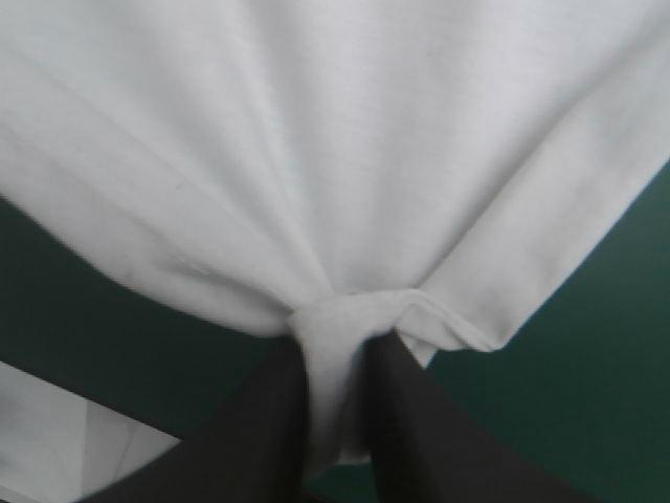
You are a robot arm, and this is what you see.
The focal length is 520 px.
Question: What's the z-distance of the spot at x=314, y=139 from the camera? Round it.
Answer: 13 centimeters.

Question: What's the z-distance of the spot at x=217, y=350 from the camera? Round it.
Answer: 17 centimeters.

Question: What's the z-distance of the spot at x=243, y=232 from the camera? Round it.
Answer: 13 centimeters.

